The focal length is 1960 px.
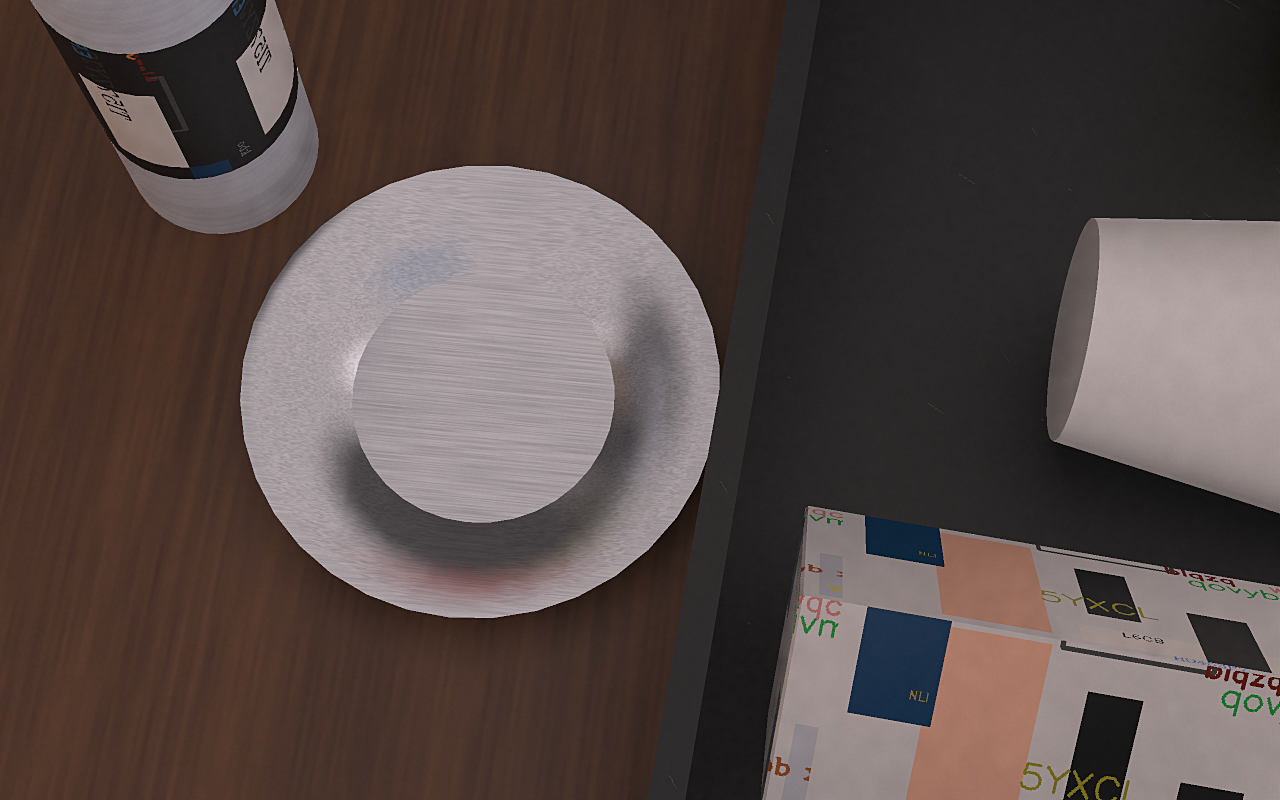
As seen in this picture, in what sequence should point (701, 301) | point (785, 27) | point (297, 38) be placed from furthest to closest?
1. point (297, 38)
2. point (701, 301)
3. point (785, 27)

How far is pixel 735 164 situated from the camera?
2.040 ft

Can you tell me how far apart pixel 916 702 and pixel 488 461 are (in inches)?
6.39

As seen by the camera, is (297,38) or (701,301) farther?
(297,38)

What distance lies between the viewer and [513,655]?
57.1 cm

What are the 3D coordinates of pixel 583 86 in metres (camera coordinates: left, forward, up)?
(0.018, 0.631, 0.101)

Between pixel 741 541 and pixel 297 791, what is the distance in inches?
5.77

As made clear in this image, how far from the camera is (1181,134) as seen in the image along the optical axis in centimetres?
62.2

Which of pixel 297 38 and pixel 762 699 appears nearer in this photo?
pixel 762 699

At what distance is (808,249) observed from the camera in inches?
23.98

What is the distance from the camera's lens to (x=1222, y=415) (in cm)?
51.7

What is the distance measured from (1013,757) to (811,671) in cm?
5.4

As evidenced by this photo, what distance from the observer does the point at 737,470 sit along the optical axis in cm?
51.1

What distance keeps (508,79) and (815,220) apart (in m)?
0.110

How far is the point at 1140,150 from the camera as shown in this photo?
62.0cm

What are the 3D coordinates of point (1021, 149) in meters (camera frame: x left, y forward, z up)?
(-0.121, 0.620, 0.079)

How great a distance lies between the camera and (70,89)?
0.630 m
